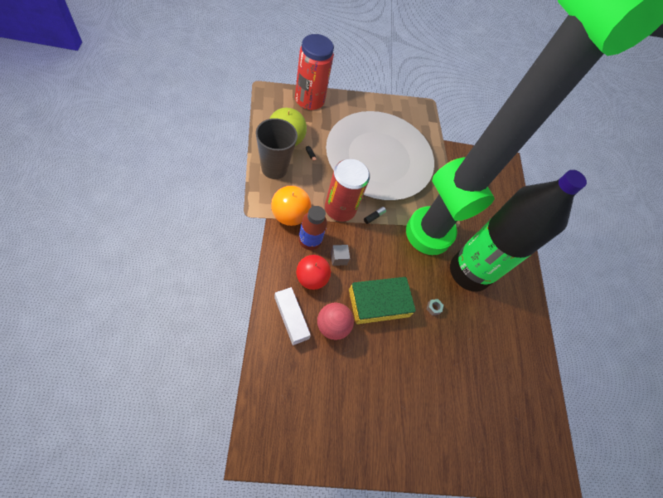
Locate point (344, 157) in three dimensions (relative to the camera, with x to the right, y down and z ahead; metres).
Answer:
(0.028, -0.198, 0.899)

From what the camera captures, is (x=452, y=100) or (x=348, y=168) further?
(x=452, y=100)

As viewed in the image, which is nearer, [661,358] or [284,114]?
[284,114]

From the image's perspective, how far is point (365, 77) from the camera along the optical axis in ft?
6.508

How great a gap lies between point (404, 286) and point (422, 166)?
30.6 cm

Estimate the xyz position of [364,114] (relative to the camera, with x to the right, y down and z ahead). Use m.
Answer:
(0.075, -0.307, 0.956)

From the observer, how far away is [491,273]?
737 mm

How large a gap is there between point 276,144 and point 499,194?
1.657 ft

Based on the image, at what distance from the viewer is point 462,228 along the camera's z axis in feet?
2.876

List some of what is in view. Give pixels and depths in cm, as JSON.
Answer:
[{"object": "nut", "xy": [432, 310], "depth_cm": 76.7}, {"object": "ball", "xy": [335, 321], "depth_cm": 67.8}, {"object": "bottle", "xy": [312, 228], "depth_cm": 73.1}, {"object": "battery", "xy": [375, 215], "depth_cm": 83.8}]

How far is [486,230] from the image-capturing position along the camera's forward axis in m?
0.697

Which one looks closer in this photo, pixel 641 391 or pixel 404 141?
pixel 404 141

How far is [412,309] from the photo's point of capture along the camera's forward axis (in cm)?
73.9

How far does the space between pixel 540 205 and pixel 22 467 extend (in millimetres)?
1381

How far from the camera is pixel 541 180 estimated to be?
73.62 inches

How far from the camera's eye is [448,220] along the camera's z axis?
0.750 m

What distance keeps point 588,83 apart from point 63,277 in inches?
103.02

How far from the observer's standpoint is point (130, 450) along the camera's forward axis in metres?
1.158
